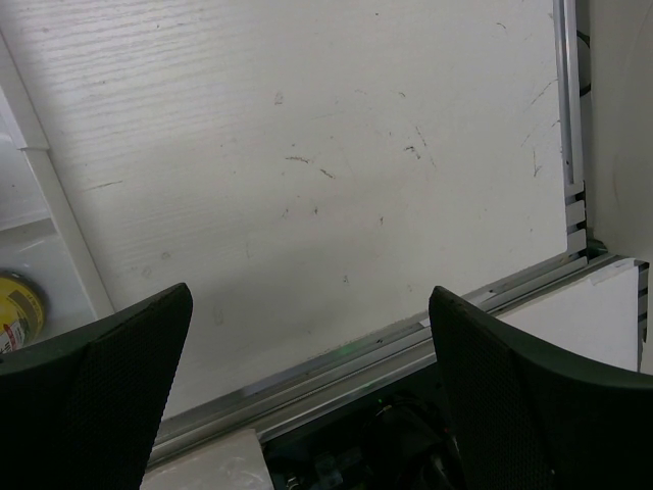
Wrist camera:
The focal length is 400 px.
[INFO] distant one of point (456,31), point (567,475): point (456,31)
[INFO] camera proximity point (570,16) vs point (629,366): point (570,16)
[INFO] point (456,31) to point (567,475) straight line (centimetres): 29.4
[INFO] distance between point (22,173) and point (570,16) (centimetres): 40.5
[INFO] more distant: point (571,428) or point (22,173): point (22,173)
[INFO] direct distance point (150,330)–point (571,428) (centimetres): 10.4
